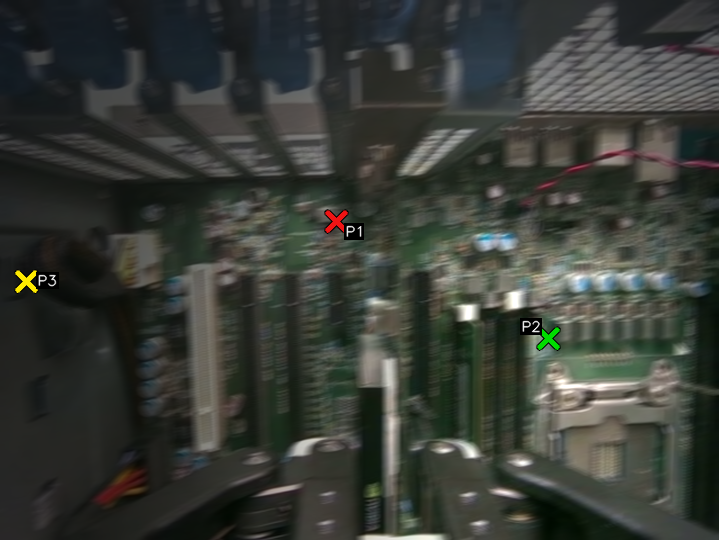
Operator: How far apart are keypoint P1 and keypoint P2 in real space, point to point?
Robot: 12.0 centimetres
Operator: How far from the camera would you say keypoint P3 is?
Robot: 14.9 centimetres
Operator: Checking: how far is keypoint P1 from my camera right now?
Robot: 21.1 centimetres
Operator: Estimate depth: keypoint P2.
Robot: 21.9 centimetres
